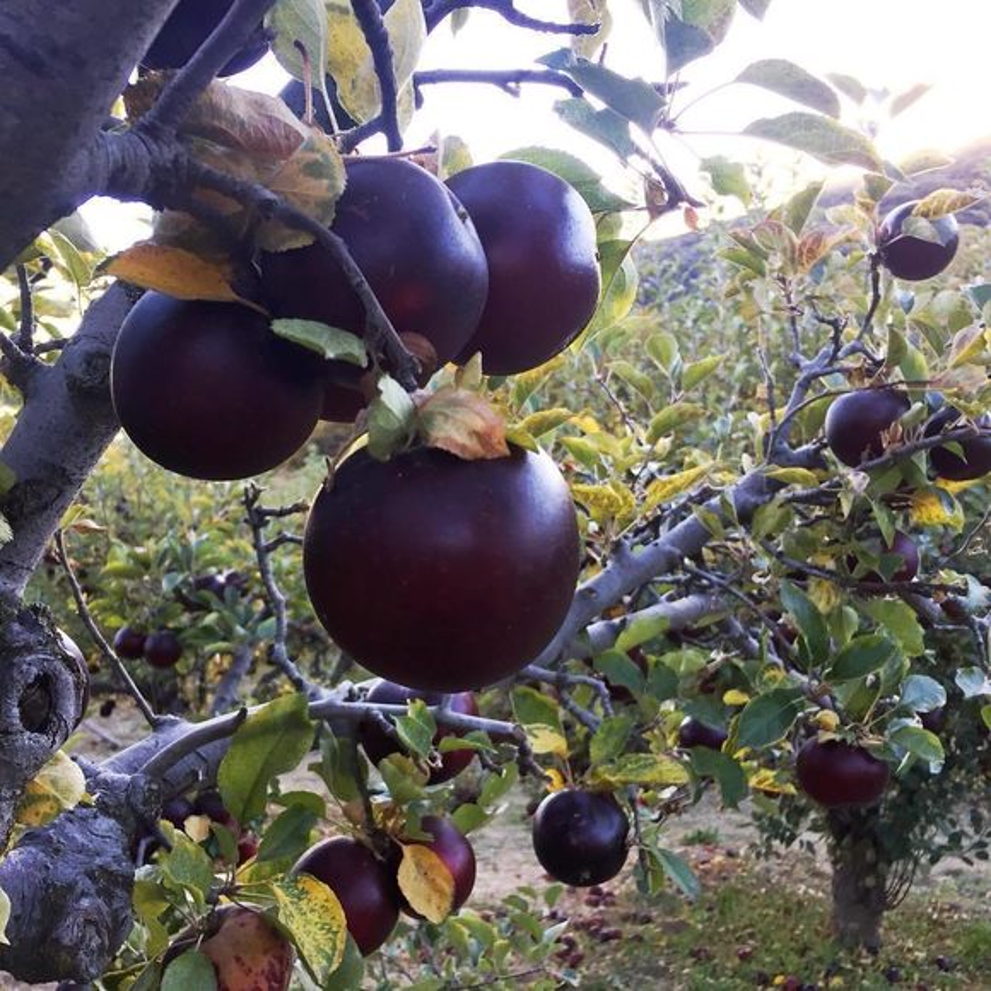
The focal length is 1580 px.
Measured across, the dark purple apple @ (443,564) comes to 8.3cm.
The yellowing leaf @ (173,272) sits 53.5cm from the camera.
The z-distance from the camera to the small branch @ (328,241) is 50.8cm.
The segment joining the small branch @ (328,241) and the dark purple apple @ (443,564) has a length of 11.3cm.
